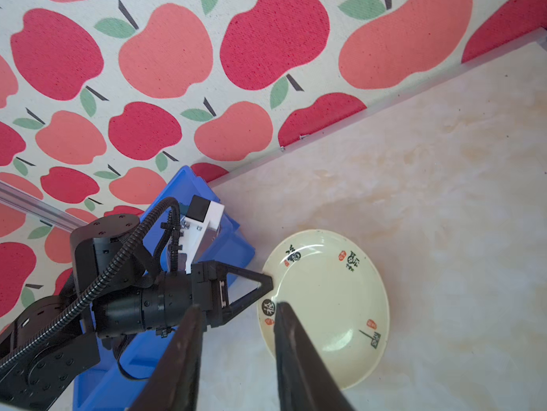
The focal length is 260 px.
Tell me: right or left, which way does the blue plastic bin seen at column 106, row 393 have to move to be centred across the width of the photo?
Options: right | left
right
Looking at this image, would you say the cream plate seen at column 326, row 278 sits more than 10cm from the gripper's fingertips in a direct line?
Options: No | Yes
Yes
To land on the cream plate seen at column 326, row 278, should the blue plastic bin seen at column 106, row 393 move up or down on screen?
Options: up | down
up
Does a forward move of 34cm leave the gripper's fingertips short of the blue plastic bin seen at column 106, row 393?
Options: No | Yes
No
